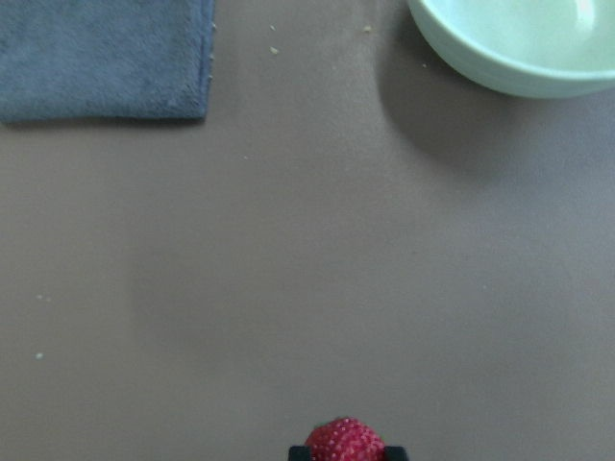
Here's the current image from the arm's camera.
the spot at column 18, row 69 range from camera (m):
0.232
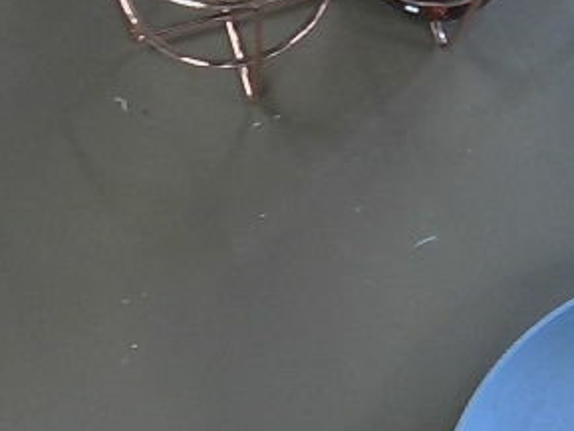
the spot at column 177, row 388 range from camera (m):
0.387
